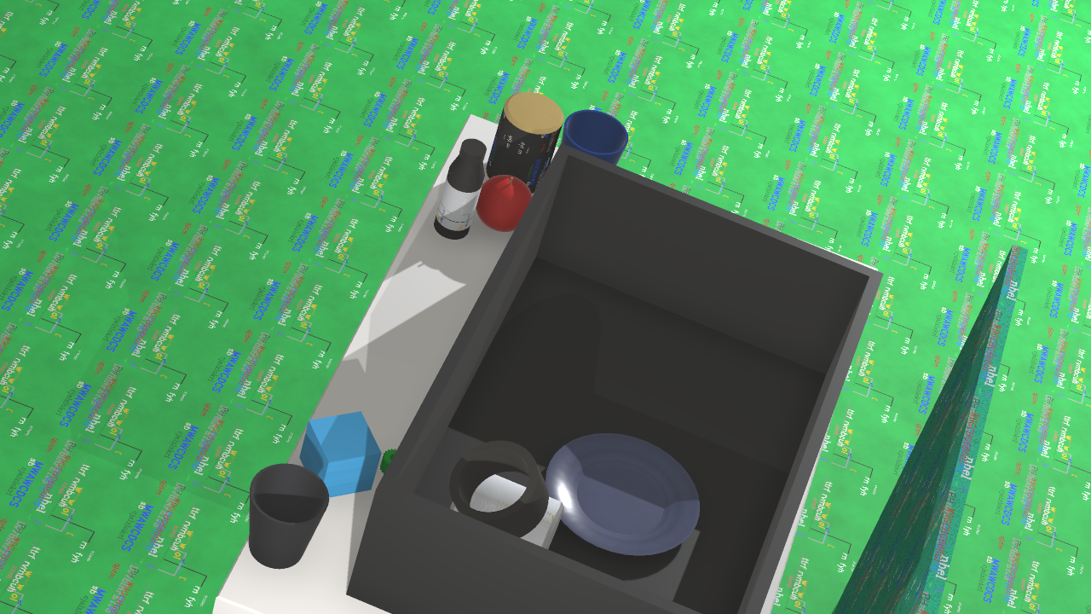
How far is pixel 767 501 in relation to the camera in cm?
303.9

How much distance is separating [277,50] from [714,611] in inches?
67.41

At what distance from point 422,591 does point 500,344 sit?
431 mm

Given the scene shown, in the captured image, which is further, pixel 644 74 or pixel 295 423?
pixel 644 74

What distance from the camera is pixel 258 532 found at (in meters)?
2.78

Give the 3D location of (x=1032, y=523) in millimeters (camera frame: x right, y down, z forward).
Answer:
(715, 317, 3974)

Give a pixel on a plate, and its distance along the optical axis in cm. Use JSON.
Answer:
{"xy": [623, 494], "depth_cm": 299.0}

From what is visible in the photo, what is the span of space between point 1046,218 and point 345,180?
118.1 cm

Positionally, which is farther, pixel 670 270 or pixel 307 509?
pixel 670 270

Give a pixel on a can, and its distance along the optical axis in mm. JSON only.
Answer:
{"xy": [525, 138], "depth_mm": 3236}

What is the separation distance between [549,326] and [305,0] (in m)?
1.44

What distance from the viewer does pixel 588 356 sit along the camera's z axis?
10.284 feet

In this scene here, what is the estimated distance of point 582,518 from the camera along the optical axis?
294.6 centimetres

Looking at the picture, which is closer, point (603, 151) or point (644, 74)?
point (603, 151)

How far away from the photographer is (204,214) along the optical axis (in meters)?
4.03

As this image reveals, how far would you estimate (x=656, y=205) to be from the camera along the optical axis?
312.3 centimetres

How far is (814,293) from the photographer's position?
3131mm

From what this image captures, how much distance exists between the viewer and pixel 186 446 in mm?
3704

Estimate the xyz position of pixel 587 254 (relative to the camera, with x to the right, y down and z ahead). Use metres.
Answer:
(0.050, -0.062, 3.204)
